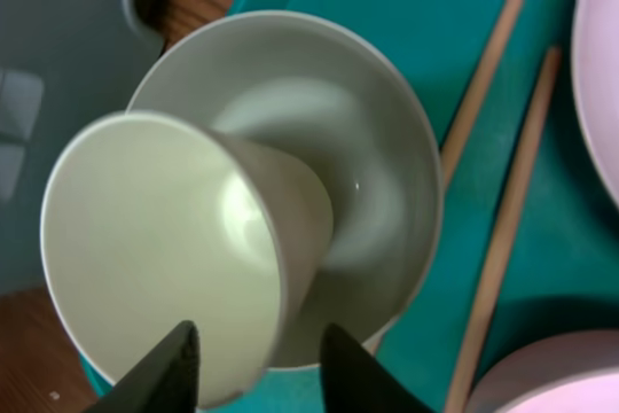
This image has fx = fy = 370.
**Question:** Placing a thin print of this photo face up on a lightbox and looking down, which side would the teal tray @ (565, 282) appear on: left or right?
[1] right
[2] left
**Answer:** [1]

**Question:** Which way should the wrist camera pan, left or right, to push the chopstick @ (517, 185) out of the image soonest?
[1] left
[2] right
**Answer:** [1]

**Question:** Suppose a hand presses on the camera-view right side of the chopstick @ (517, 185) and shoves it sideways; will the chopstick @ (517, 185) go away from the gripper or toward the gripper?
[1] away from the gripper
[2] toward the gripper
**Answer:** [2]

